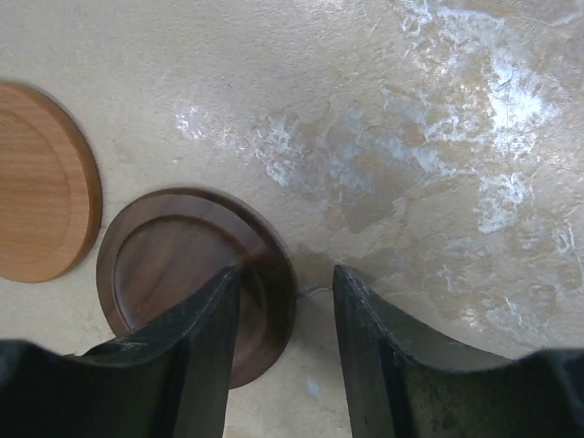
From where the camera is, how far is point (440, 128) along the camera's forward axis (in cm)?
13.2

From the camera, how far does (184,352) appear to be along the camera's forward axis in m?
0.07

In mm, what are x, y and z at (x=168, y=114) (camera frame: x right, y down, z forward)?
(-48, -41, 154)

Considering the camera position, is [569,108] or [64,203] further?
[64,203]

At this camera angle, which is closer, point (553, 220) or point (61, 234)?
point (553, 220)

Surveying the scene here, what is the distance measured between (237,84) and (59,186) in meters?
0.09

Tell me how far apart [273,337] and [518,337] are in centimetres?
9.1

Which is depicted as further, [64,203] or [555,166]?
[64,203]

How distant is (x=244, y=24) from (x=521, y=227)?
0.12 metres

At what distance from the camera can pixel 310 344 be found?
0.533 ft

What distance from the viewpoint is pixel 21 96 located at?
6.32 inches

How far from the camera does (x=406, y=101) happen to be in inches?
5.23

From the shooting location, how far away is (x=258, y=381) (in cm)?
17.4

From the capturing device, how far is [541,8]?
0.12 metres

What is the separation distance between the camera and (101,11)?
0.15 meters

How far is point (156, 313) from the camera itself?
0.17 m

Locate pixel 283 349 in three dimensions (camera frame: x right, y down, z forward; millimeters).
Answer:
(-4, 53, 162)

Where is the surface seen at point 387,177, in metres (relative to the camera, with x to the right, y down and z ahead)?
(0.033, -0.014, 0.140)

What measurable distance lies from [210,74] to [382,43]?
6.2cm

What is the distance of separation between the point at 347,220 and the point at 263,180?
3.5 cm

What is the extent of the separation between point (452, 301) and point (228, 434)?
0.396ft
